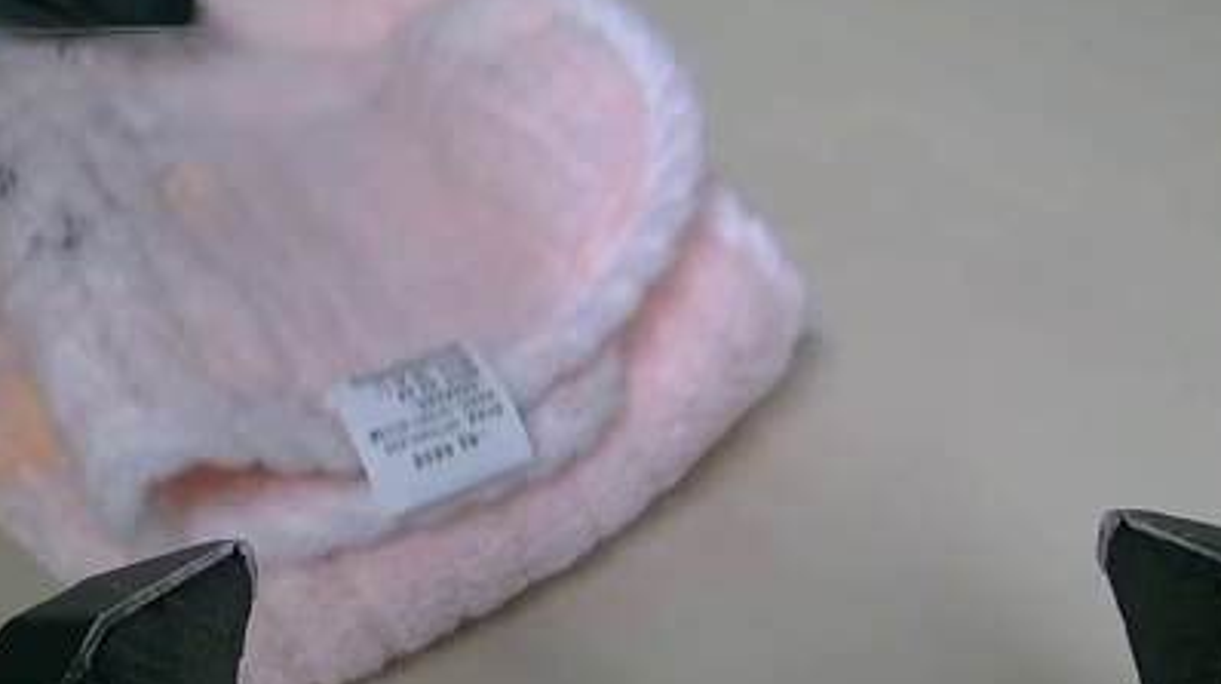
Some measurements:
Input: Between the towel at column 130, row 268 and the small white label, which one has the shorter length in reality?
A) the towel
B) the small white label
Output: B
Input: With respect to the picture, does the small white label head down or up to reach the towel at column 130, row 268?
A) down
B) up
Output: B
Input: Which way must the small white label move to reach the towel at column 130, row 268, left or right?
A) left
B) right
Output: A
